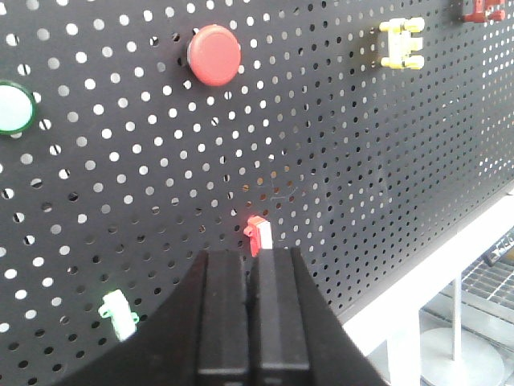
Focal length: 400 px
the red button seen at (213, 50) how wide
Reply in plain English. Measured across, the red button seen at (213, 50) comes to 37 millimeters.
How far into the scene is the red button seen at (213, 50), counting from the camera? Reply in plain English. The distance between the lens and the red button seen at (213, 50) is 258 millimeters.
